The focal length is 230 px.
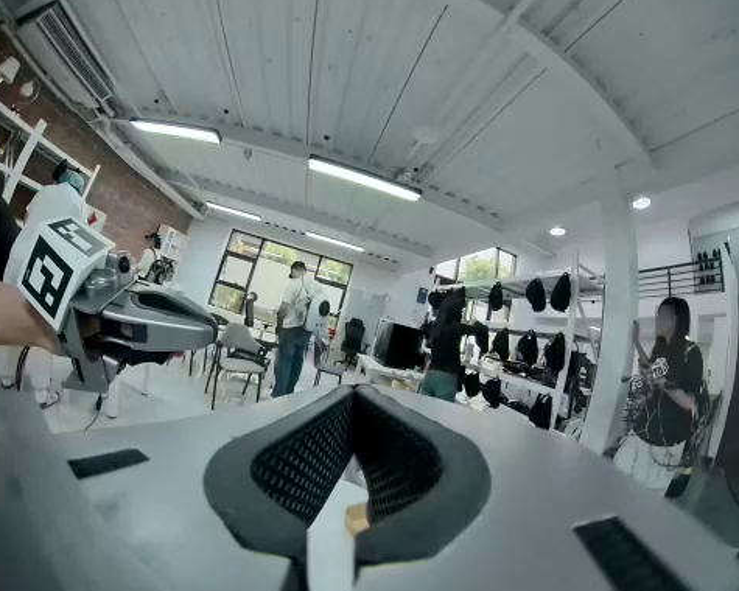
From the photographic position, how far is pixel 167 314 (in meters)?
0.19

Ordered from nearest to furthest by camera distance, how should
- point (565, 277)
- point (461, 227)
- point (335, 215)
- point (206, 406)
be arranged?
point (565, 277) → point (206, 406) → point (461, 227) → point (335, 215)

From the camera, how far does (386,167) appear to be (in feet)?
8.05

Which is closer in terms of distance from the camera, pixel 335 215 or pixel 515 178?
pixel 515 178

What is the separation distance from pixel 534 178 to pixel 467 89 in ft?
3.93

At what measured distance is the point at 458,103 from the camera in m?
1.40

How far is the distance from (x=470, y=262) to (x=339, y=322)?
469.8 centimetres

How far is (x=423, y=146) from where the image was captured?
6.525 ft

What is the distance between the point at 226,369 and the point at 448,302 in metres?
2.23

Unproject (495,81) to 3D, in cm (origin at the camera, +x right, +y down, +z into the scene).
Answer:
(87.1, -139.5, 111.5)

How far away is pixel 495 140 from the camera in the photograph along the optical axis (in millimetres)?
1655

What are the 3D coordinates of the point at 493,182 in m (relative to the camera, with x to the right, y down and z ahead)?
(1.354, -1.182, 2.223)

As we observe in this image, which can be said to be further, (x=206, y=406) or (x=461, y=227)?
(x=461, y=227)

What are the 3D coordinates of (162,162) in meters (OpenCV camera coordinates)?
(-3.941, -2.464, 3.146)

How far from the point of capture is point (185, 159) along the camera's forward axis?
2962 mm

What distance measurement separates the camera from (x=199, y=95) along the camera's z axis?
1597mm

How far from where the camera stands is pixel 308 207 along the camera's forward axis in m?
4.12

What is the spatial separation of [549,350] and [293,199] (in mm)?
4198

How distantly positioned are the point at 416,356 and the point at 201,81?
3.67m

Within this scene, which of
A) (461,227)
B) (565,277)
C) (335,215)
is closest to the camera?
(565,277)

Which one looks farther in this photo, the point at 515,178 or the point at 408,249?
the point at 408,249

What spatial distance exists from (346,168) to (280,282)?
3.45 metres

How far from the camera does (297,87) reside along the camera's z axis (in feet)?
4.97
